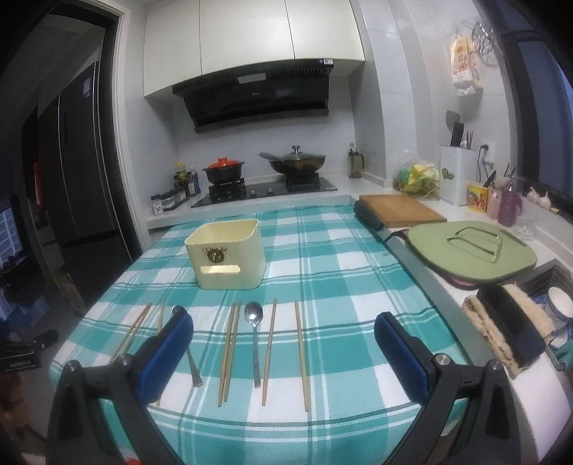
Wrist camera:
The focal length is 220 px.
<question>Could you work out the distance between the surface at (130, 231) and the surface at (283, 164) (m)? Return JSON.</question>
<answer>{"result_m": 0.876}</answer>
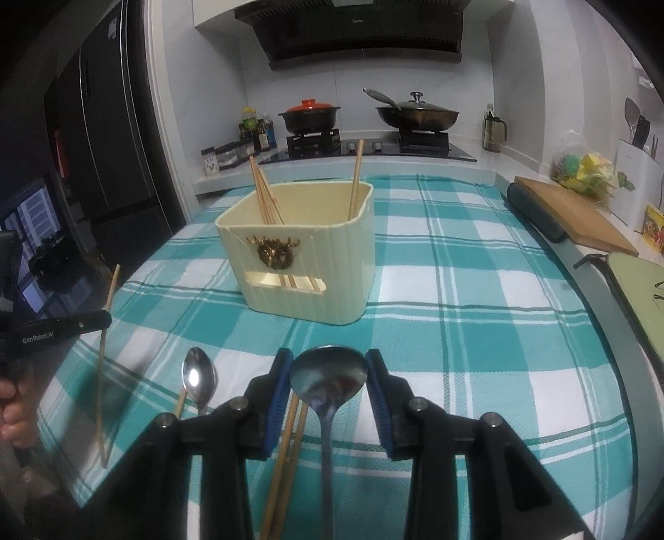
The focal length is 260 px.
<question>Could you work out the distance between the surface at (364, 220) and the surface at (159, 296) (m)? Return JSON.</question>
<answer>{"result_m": 0.364}</answer>
